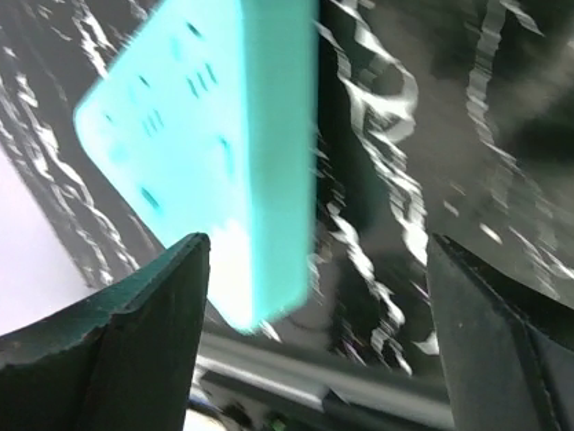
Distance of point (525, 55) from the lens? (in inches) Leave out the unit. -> 5
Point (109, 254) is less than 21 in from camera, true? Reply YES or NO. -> YES.
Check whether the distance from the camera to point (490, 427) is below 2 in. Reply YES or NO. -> NO.
